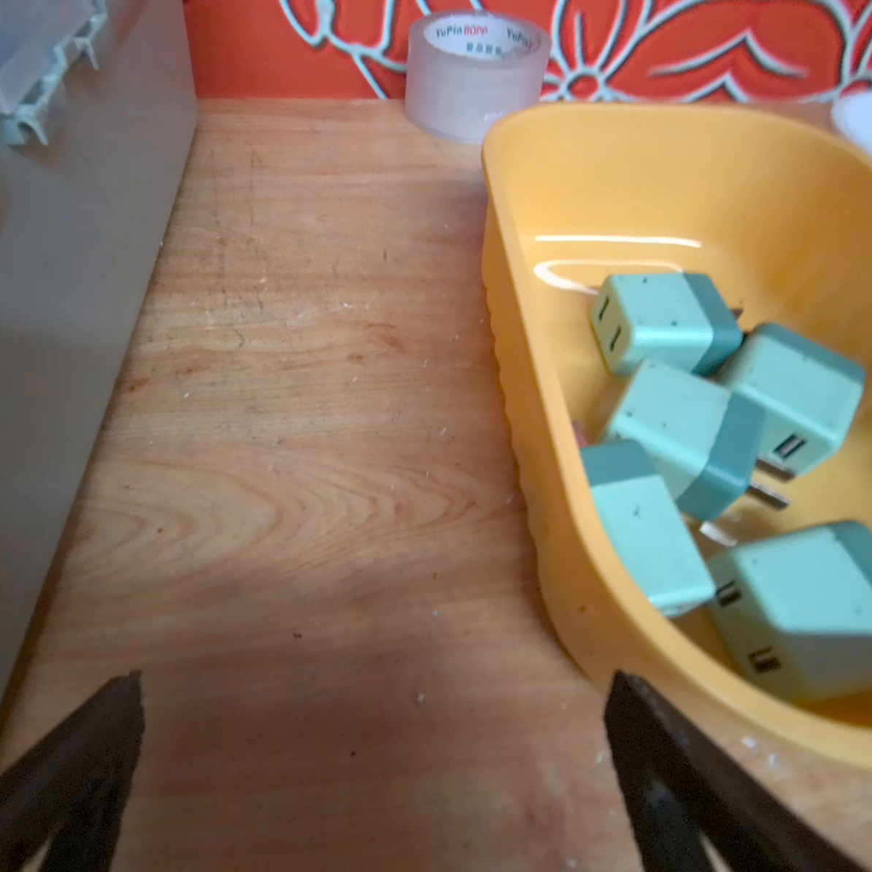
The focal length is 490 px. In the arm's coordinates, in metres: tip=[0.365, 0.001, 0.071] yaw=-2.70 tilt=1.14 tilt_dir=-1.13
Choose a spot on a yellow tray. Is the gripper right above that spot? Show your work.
Yellow tray: pixel (519, 249)
Where the gripper would land: (370, 743)
Offset right in the picture ≈ 0.051 m
Offset up in the picture ≈ 0.124 m
Picture right, in the arm's axes = (cos(yaw), sin(yaw)) = (cos(-2.70), sin(-2.70)) = (-0.904, -0.427)
Picture up, in the arm's axes = (-sin(yaw), cos(yaw)) = (0.427, -0.904)
Move = offset right · picture right + offset up · picture up = 0.051 · (-0.904, -0.427) + 0.124 · (0.427, -0.904) = (0.007, -0.134) m
Goal = tip + move = (0.365, 0.001) + (0.007, -0.134) = (0.372, -0.133) m
Distance to move = √(0.007² + (-0.134)²) = 0.134 m
Lined up (within 0.02 m)? 0.134 ≥ 0.02, so no
